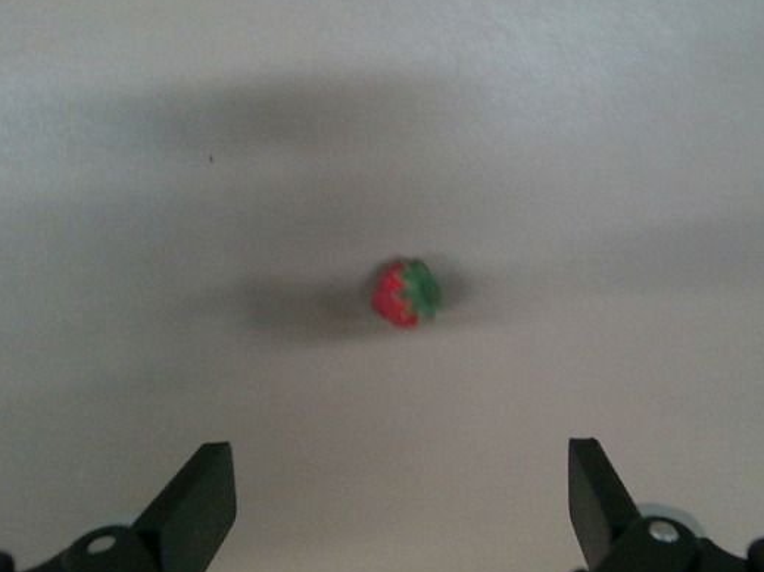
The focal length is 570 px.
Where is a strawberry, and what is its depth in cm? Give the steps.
Pixel: (408, 294)
Endpoints: (392, 322), (425, 264)
Apparent span = √((425 − 392)² + (322 − 264)²) = 67 px
True span ≈ 3.2 cm
Depth = focal length × true span / apparent span = 570 × 3.2 / 67 = 27.2 cm
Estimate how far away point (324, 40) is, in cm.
25.4
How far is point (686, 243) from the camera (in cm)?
28.6
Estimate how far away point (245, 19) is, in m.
0.250
